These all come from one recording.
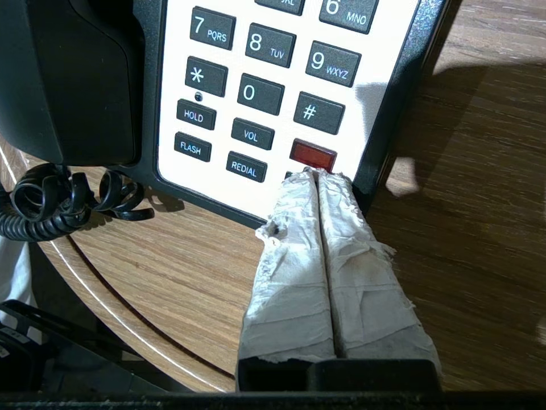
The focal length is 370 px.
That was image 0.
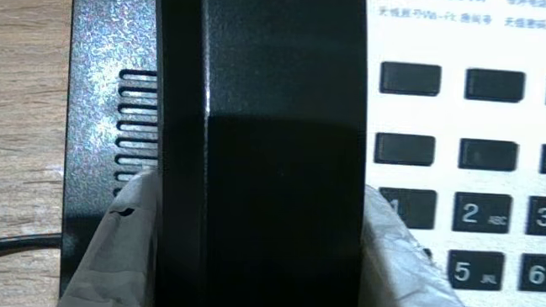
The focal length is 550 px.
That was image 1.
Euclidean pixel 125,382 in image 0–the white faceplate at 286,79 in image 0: 402 mm
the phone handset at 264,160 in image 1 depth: 104 mm
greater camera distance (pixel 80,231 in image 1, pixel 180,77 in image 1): pixel 80,231 in image 1
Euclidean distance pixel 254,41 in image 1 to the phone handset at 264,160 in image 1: 22 mm
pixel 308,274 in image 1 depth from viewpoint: 105 mm
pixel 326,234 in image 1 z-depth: 106 mm
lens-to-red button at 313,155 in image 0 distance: 124 mm
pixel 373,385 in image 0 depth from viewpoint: 60 mm
